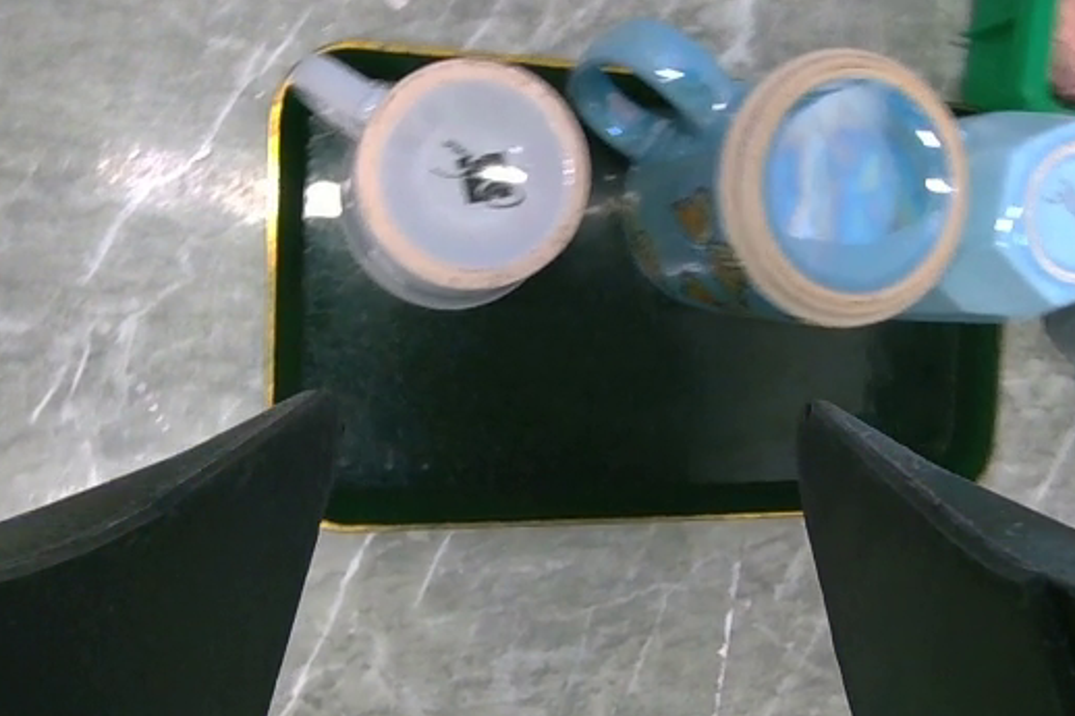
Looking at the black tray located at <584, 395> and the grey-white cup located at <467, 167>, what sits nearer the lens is the grey-white cup.
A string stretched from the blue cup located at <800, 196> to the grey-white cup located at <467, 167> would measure 9.8 cm.
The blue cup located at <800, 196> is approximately 7.6 cm in width.
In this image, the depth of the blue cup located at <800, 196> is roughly 23.6 cm.
